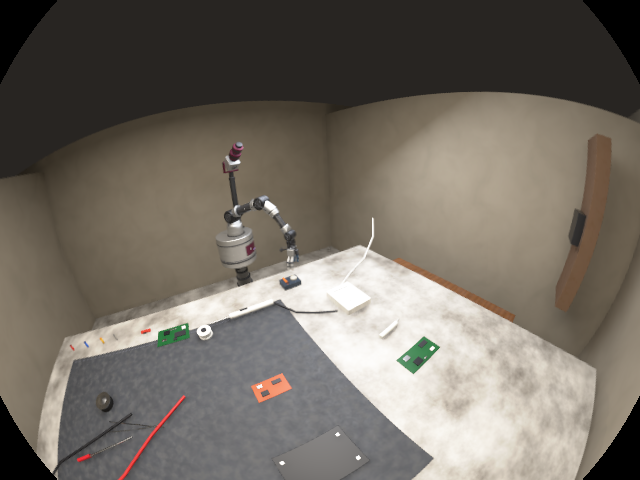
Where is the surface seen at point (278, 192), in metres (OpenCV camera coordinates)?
(-0.634, -0.726, 3.181)

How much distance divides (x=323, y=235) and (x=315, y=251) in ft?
1.07

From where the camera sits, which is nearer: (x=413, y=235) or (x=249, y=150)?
(x=413, y=235)

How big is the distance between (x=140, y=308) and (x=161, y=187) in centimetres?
185.5

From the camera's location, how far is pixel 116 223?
76.57 inches

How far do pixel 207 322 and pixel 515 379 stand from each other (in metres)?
1.98

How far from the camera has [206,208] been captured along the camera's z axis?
2.66 meters

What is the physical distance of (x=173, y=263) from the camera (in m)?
2.58

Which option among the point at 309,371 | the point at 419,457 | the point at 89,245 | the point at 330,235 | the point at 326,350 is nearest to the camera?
the point at 419,457

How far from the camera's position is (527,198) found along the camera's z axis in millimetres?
1167

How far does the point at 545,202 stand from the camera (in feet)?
3.36

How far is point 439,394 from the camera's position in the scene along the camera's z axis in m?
0.73

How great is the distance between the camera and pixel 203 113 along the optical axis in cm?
219.1

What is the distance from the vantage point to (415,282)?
1617 mm

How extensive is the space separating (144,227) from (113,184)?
758mm

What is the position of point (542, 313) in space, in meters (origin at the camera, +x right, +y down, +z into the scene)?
(2.068, 0.683, 1.127)

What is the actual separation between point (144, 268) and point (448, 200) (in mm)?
3938

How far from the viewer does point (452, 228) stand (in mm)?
1927

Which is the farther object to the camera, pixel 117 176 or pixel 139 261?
pixel 139 261

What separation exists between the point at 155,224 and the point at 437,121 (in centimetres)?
358.8

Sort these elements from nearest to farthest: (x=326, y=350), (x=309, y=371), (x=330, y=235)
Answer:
1. (x=309, y=371)
2. (x=326, y=350)
3. (x=330, y=235)

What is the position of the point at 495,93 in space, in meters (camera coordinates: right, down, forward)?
(1.506, -1.257, 1.082)

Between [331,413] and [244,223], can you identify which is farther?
[244,223]
